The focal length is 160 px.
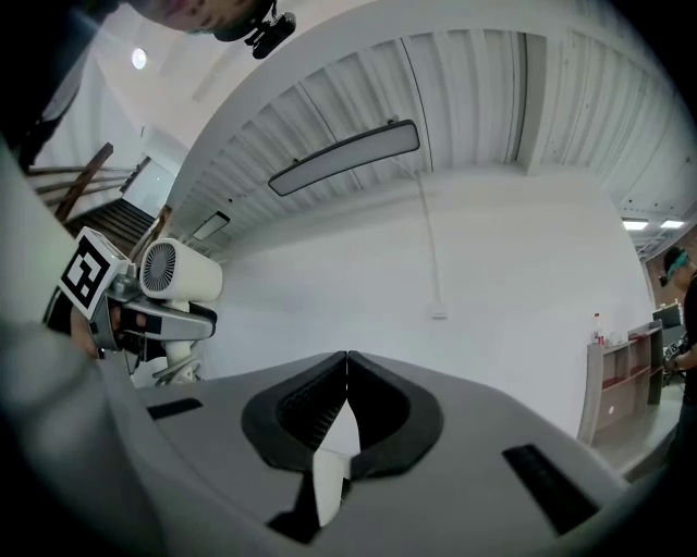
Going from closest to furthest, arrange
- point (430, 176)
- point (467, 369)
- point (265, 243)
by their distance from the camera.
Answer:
point (467, 369), point (430, 176), point (265, 243)

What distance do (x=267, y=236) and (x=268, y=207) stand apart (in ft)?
1.282

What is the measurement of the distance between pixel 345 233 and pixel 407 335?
3.172ft

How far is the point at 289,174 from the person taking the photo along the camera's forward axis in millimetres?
1054

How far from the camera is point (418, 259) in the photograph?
1041 mm

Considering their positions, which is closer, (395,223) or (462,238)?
(462,238)

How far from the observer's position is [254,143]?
42.37 inches

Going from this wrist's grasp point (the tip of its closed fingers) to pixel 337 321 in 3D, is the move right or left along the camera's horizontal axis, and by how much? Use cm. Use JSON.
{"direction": "left", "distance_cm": 8.7}

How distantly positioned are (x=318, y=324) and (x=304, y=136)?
4.947ft

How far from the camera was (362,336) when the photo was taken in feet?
3.368

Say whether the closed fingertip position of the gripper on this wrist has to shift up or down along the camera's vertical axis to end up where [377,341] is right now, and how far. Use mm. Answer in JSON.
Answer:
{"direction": "down", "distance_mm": 343}

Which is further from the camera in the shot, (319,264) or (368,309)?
(319,264)

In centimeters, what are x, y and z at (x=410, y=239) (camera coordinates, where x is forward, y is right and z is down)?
(112.0, 42.6, -26.7)

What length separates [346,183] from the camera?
1.505 m

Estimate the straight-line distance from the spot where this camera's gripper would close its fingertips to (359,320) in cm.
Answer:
99.7

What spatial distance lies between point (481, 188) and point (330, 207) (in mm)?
1403

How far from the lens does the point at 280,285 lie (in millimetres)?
1564

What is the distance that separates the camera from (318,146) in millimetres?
1149

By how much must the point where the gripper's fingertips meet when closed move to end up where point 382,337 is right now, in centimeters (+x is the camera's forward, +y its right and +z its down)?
(86.1, 20.7, 32.0)

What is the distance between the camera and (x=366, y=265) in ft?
3.946

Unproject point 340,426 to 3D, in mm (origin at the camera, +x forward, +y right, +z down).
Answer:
(801, -61, 919)

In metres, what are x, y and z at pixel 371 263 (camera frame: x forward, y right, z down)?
(1.188, 0.158, -0.098)

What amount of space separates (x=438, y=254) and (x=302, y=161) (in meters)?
1.108

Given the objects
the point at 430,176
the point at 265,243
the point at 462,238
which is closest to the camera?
the point at 462,238

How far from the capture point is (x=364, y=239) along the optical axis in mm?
1299

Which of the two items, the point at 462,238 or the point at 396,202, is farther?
the point at 396,202

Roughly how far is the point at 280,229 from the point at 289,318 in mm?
1197
